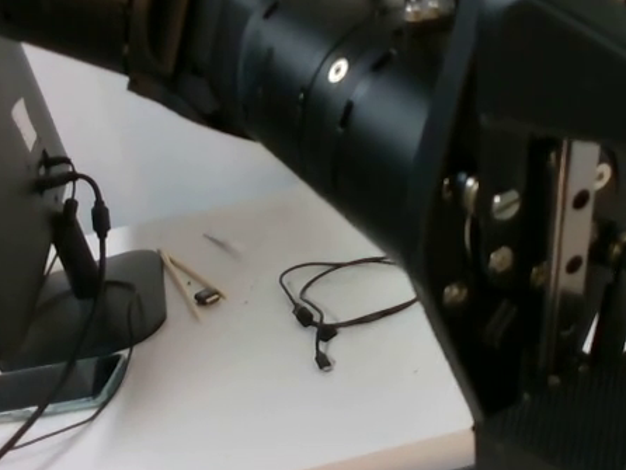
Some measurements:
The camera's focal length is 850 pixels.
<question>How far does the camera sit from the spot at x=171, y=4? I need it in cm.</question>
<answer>26.8 cm</answer>
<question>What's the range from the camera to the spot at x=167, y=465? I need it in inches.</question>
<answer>25.6 in</answer>
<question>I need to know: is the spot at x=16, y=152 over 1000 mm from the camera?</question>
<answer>no</answer>
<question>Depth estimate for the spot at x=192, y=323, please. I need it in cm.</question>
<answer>85.7 cm</answer>
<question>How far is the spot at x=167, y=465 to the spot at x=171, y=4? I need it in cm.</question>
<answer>46.0 cm</answer>
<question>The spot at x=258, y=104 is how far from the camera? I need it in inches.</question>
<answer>8.4 in</answer>
